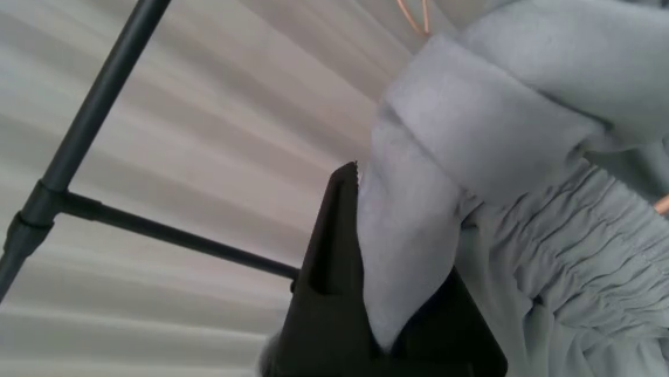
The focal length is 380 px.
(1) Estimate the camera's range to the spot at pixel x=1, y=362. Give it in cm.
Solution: 108.5 centimetres
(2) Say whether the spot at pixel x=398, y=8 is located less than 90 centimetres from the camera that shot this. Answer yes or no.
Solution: no
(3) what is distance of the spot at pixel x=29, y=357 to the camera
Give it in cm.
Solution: 111.8 centimetres
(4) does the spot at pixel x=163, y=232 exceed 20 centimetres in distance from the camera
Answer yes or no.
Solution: yes
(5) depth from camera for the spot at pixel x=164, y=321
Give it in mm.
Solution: 1312 millimetres
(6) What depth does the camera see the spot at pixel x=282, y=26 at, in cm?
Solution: 108.1 centimetres
